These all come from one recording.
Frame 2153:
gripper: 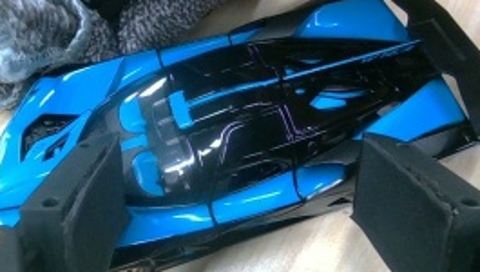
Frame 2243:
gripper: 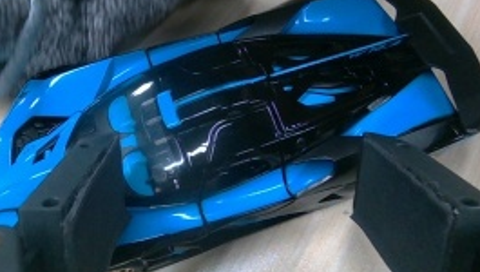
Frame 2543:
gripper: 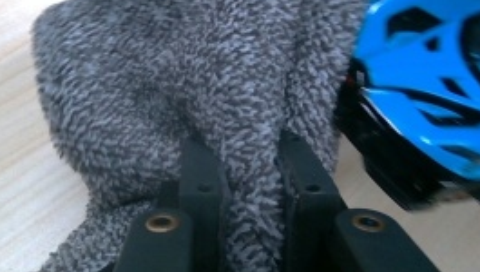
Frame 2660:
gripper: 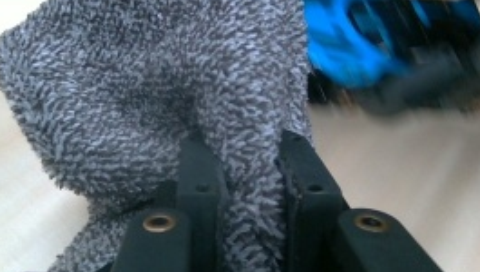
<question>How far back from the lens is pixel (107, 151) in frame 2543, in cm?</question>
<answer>10</answer>
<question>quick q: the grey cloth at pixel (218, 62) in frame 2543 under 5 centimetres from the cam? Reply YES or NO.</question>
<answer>NO</answer>
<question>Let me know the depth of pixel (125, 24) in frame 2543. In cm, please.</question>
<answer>10</answer>
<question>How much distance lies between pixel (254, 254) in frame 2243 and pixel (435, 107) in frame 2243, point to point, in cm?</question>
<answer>7</answer>
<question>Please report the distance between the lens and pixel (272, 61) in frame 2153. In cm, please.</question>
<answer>12</answer>
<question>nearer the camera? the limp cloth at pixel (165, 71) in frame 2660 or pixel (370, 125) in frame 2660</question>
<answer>limp cloth at pixel (165, 71) in frame 2660</answer>
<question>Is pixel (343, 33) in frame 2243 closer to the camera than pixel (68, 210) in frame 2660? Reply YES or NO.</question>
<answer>YES</answer>
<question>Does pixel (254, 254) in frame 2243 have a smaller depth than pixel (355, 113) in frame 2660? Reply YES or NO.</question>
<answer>YES</answer>
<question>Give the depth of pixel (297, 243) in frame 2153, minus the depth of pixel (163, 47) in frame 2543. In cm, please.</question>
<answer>3</answer>
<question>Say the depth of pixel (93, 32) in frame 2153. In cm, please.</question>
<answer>13</answer>
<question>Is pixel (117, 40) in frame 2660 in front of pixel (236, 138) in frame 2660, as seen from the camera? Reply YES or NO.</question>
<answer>NO</answer>
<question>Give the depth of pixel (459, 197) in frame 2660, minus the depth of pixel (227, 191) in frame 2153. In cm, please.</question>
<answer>14</answer>
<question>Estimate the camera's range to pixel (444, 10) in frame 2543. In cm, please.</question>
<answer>12</answer>
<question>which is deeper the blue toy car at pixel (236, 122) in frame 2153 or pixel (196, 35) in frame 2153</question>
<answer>pixel (196, 35) in frame 2153</answer>
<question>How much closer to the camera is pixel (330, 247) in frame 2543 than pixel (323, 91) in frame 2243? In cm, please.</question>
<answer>4</answer>
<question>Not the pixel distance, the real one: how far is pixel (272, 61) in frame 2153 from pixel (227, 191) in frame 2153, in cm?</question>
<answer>4</answer>
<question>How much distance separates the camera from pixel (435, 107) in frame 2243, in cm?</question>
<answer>12</answer>
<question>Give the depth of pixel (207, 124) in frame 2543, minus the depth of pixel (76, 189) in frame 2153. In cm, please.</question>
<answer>2</answer>
